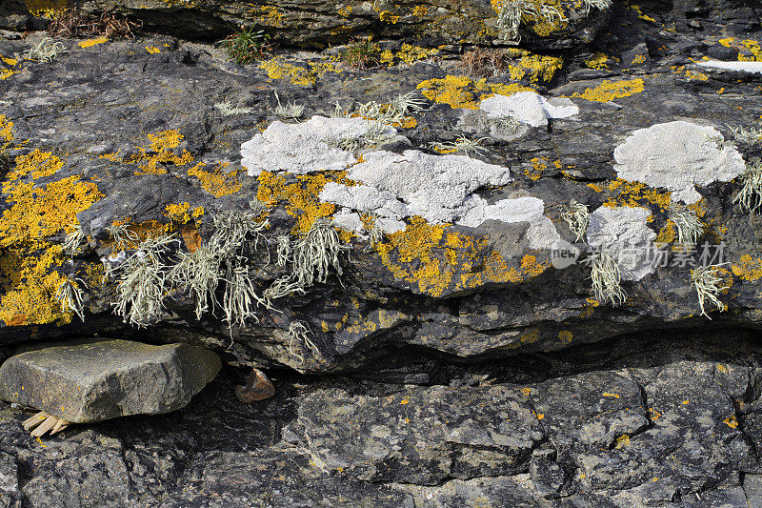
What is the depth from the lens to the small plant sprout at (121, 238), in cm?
406.2
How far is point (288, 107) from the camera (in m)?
5.06
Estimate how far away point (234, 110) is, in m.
5.09
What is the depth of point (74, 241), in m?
4.06
